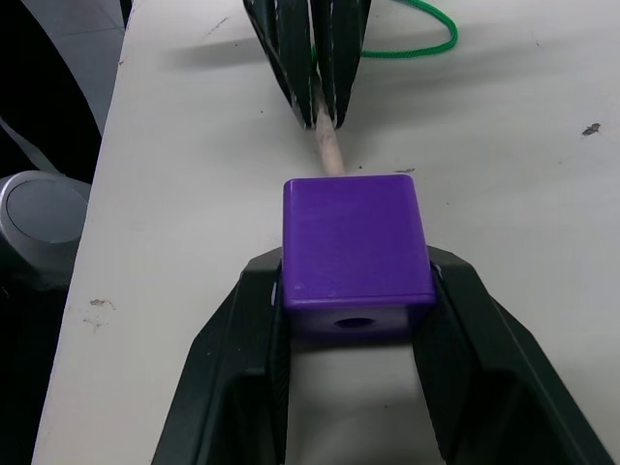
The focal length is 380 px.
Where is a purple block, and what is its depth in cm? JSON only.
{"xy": [358, 280], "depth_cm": 7.1}
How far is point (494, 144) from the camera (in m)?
0.119
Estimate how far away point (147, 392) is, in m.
0.088
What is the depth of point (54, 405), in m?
0.088
